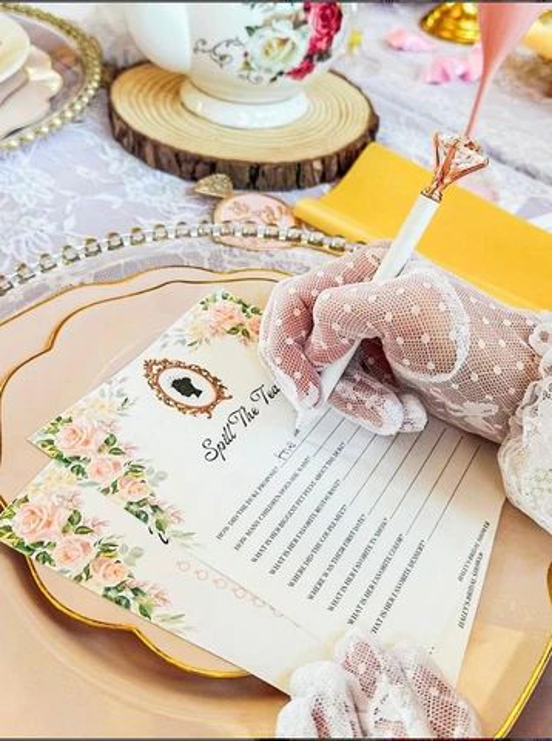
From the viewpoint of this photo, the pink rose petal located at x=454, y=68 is 39.0in away.
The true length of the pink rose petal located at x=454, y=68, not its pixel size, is 1.8in.
